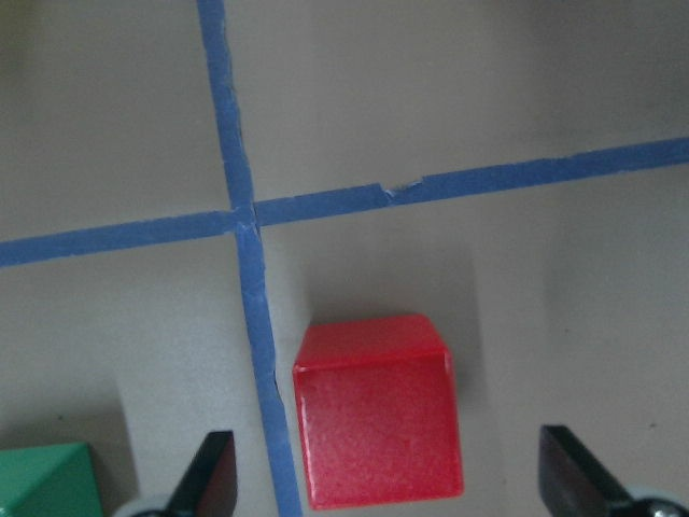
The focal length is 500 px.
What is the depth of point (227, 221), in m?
0.196
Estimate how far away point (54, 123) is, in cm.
19.3
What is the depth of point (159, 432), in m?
0.206
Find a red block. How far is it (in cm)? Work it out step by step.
Pixel: (374, 382)
Edge pixels: (300, 420), (456, 403)
Size in pixels = sqrt((456 - 300)^2 + (420 - 403)^2) = 157 px
Actual size: about 4.8 cm
Depth = focal length * actual size / size in pixels = 500 * 4.8 / 157 = 15.3 cm
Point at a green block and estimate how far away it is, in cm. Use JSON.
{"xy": [46, 481], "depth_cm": 17.9}
